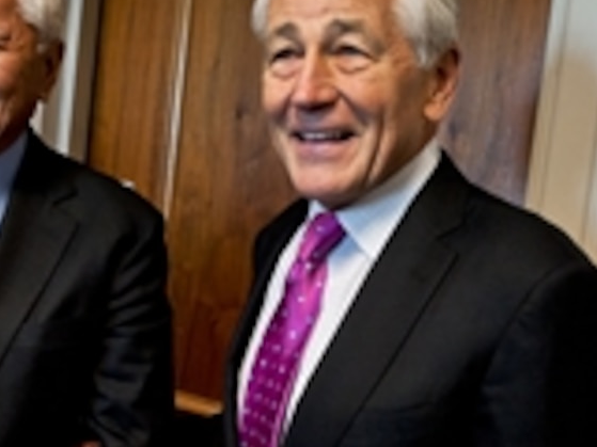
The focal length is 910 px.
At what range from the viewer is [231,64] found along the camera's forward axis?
185 cm

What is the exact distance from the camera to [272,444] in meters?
1.11

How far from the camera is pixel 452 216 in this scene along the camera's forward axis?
1081 millimetres

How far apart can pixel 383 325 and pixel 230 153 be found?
0.90 metres

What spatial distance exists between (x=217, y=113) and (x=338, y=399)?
97 cm

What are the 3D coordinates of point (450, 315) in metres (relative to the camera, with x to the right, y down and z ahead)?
(0.16, 0.10, 1.00)

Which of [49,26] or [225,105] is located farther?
[225,105]

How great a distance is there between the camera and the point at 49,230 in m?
1.16

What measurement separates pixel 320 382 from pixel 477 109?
0.78 meters

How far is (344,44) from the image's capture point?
1.08 meters

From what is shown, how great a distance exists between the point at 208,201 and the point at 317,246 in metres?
0.74

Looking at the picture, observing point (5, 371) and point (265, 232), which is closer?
point (5, 371)

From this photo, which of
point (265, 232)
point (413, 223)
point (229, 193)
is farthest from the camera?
point (229, 193)

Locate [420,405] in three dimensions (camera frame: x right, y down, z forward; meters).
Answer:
(0.13, 0.20, 0.98)

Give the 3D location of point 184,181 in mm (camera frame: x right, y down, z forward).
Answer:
(-240, -88, 1899)

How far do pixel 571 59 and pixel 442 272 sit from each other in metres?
0.63

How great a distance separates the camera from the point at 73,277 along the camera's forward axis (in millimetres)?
1136

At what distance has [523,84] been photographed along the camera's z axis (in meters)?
1.61

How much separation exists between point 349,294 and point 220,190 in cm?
78

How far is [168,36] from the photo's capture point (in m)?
1.92

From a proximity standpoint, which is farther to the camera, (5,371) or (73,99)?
(73,99)

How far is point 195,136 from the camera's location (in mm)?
1886

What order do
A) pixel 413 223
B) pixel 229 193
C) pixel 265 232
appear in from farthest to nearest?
pixel 229 193 → pixel 265 232 → pixel 413 223
